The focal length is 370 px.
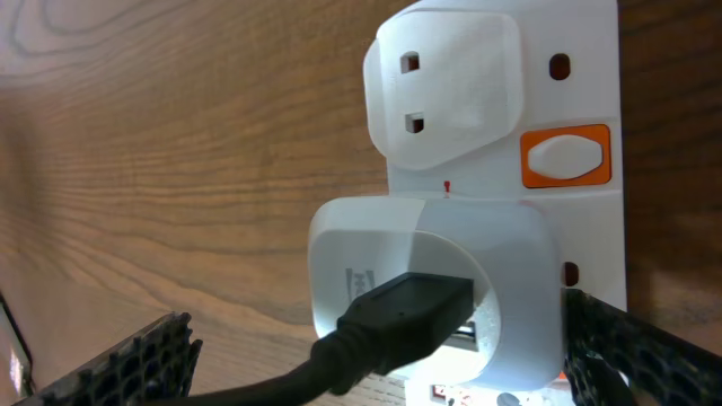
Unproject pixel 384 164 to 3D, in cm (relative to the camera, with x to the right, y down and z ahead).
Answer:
(1.1, -1.5, 15.1)

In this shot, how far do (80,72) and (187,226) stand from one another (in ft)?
0.574

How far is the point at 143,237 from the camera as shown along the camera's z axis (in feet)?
0.880

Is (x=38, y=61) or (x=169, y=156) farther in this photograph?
(x=38, y=61)

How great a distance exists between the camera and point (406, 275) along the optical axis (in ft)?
0.268

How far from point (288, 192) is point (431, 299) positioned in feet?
0.420

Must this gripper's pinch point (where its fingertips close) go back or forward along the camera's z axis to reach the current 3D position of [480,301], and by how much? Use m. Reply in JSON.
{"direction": "back", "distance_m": 0.019}

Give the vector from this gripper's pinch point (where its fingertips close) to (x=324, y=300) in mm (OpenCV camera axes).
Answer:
(-9, -7, 8)

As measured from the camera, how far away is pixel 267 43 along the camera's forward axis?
0.178 meters

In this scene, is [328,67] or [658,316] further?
[328,67]

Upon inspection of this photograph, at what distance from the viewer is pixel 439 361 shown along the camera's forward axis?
3.27 inches

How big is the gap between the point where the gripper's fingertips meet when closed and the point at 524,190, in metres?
0.059

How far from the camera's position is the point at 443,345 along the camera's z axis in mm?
82

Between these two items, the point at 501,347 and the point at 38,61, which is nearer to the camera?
the point at 501,347

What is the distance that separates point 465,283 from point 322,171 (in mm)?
107

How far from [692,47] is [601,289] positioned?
0.068 meters

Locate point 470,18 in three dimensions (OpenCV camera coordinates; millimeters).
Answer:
(31, -51, 101)

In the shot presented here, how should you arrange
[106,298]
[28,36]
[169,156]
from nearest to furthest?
1. [169,156]
2. [106,298]
3. [28,36]

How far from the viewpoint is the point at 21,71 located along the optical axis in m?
0.361

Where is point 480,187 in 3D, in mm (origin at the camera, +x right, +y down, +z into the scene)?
(35, -4, 105)

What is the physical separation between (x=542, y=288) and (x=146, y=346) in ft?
0.280

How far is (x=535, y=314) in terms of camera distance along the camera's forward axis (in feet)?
0.244

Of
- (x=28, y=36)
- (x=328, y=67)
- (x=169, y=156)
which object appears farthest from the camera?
(x=28, y=36)

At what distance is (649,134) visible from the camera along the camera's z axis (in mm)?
103

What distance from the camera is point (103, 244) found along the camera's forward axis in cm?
30.7

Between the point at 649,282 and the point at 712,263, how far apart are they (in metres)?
0.015

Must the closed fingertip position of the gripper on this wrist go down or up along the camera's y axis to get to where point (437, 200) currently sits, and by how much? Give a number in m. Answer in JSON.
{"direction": "up", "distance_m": 0.035}
